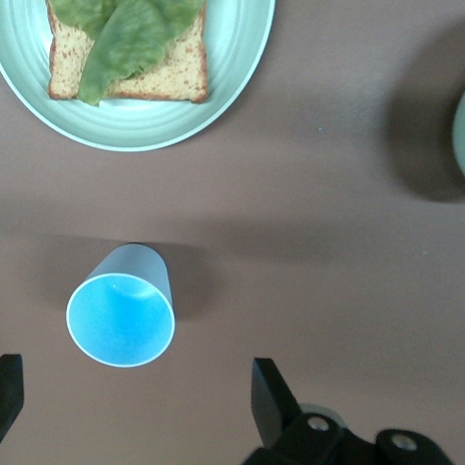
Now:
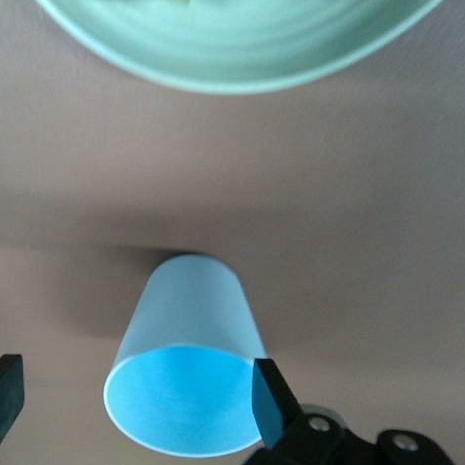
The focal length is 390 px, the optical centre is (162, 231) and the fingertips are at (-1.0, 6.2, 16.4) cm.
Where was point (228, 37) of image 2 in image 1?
[127, 123]
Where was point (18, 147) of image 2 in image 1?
[7, 182]
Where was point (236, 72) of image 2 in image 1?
[132, 140]
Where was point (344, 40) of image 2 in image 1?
[188, 125]
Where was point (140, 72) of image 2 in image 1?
[77, 139]
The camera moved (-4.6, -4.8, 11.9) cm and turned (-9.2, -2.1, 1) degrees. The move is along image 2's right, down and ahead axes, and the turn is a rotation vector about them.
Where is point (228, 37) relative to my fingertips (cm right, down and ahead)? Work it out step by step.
Match in image 1: (127, 123)
Lens distortion: small
With the camera's turn undone = (127, 123) rotated by (9.2, 2.1, -1) degrees = (137, 53)
Parallax in x = 137 − 228 = -91 px
Pixels from centre = 137 − 162 = -25 px
Depth = (focal length × move right − pixels from centre × move ahead) ÷ parallax = (390 × (-4.6) − (-25) × 11.9) ÷ (-91) = (-1794 − (-297.5)) ÷ (-91) = -1496.5 ÷ (-91) = 16.4 cm
Right of the camera = (x − centre x) × depth ÷ focal length = (228 − 162) × 16.4 ÷ 390 = 2.8 cm
Down from the camera = (y − centre y) × depth ÷ focal length = (37 − 231) × 16.4 ÷ 390 = -8.2 cm
From the fingertips = (right, down, depth) − fingertips = (2.8, -8.2, 16.4) − (-1.0, 6.2, 16.4) = (3.8, -14.4, 0.0) cm
Would closing now pinch that exact spot? no
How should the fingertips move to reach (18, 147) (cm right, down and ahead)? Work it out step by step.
Match in image 1: (7, 182)
Lens distortion: small
With the camera's turn undone = (7, 182) rotated by (9.2, 2.1, -1) degrees = (17, 120)
Parallax in y = 120 − 147 = -27 px
Pixels from centre = 120 − 231 = -111 px
Depth = (focal length × move down − pixels from centre × move ahead) ÷ parallax = (390 × (-4.8) − (-111) × 11.9) ÷ (-27) = (-1872 − (-1320.9)) ÷ (-27) = -551.1 ÷ (-27) = 20.4 cm
Right of the camera = (x − centre x) × depth ÷ focal length = (18 − 162) × 20.4 ÷ 390 = -7.5 cm
Down from the camera = (y − centre y) × depth ÷ focal length = (147 − 231) × 20.4 ÷ 390 = -4.4 cm
From the fingertips = (right, down, depth) − fingertips = (-7.5, -4.4, 20.4) − (-1.0, 6.2, 16.4) = (-6.5, -10.6, 4.0) cm
Would closing now pinch that exact spot? no
